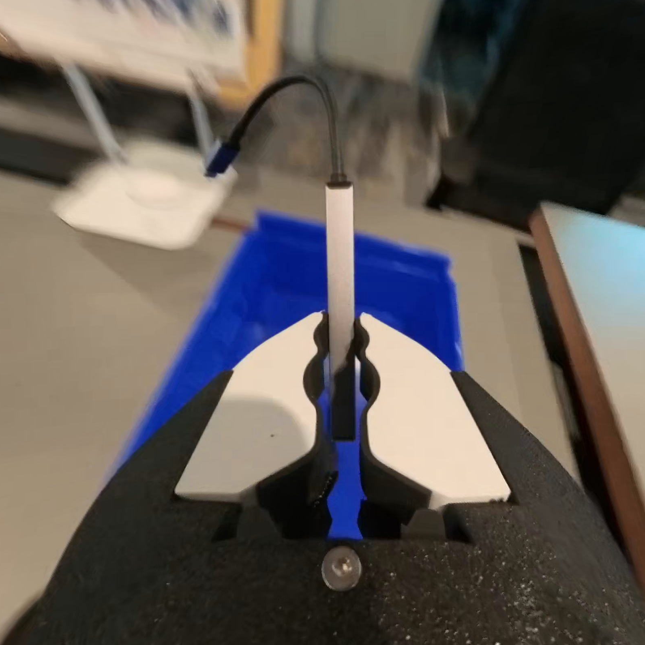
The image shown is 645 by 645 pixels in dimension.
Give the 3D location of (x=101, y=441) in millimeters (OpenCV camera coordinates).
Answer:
(-188, 105, 286)

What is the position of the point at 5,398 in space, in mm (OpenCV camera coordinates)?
(-275, 69, 299)

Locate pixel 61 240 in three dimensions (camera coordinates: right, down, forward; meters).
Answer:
(-0.312, -0.095, 0.424)

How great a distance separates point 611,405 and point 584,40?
3.029 feet

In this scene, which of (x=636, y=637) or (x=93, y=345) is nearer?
(x=636, y=637)

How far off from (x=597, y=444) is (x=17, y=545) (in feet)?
1.659

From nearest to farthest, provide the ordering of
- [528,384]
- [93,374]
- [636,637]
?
[636,637], [93,374], [528,384]

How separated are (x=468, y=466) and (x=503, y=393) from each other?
0.360 metres

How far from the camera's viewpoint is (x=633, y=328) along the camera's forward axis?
37.9cm

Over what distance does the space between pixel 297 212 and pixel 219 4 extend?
0.771 feet

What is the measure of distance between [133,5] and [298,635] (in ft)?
1.634

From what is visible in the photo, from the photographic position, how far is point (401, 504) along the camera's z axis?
0.212ft

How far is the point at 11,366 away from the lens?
1.043 feet

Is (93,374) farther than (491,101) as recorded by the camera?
No

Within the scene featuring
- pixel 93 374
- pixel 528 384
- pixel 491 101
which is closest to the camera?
pixel 93 374

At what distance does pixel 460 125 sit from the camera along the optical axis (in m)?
2.702

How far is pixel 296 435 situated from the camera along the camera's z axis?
0.240 feet

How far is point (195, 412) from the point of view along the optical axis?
81mm

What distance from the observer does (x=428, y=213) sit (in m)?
0.580

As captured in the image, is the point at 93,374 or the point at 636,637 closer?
the point at 636,637

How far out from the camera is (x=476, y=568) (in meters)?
0.044

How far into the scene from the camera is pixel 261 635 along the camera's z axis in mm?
40

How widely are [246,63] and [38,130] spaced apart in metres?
0.406
